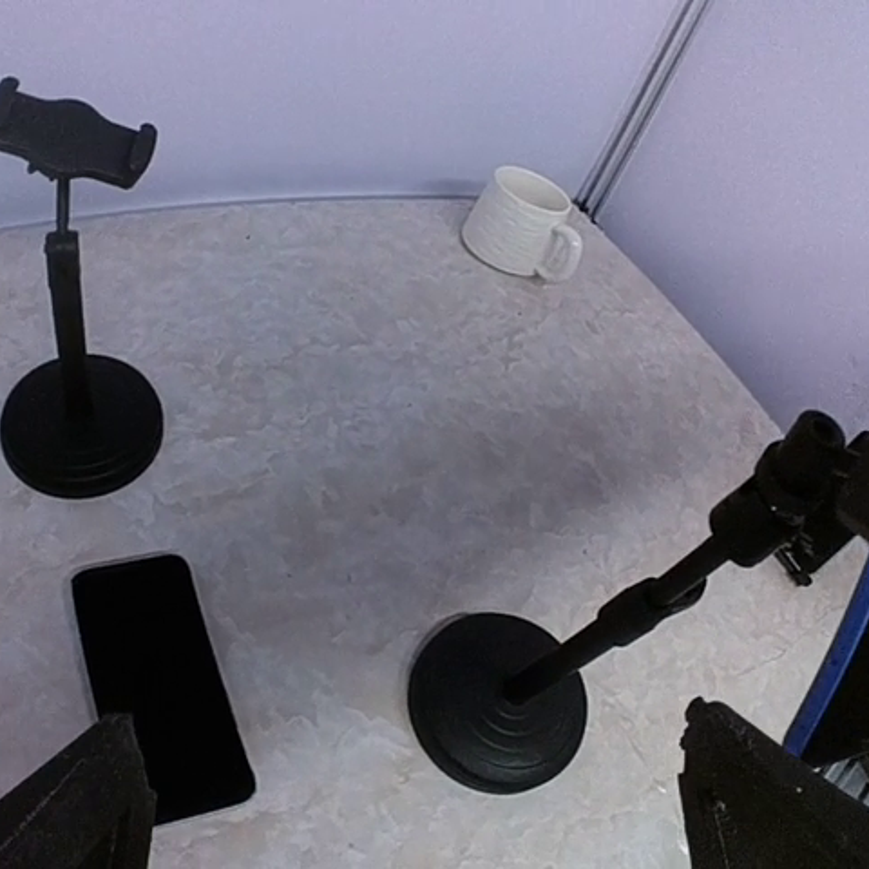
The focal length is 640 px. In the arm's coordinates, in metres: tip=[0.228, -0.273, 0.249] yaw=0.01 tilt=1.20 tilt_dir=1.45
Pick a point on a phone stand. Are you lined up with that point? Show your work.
Phone stand: at (84, 415)
Spot straight below the gripper: (261, 848)
Offset right in the image ~ -0.143 m
Offset up in the image ~ 0.235 m
Image right, in the arm's axes = (cos(yaw), sin(yaw)) = (cos(0.01), sin(0.01)) = (1.000, 0.010)
Image up, in the arm's axes = (-sin(yaw), cos(yaw)) = (-0.010, 1.000)
Move = offset right * image right + offset up * image up = -0.143 * (1.000, 0.010) + 0.235 * (-0.010, 1.000) = (-0.145, 0.234) m
Goal = tip + move = (0.228, -0.273) + (-0.145, 0.234) = (0.083, -0.039) m
Distance to move = sqrt((-0.145)**2 + 0.234**2) = 0.275 m
Lined up (within 0.02 m)? 0.275 >= 0.02, so no
